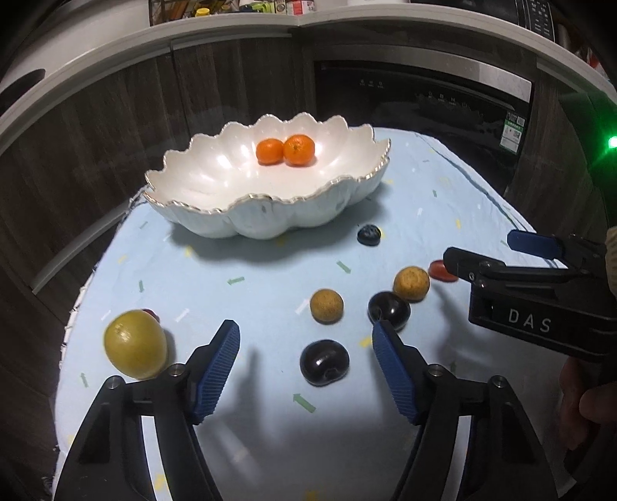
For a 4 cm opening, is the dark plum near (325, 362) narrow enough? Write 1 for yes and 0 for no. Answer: 1
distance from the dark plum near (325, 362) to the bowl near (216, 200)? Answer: The straight-line distance between the dark plum near (325, 362) and the bowl near (216, 200) is 23.6 cm.
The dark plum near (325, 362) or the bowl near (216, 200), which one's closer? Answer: Measured from the camera, the closer of the bowl near (216, 200) and the dark plum near (325, 362) is the dark plum.
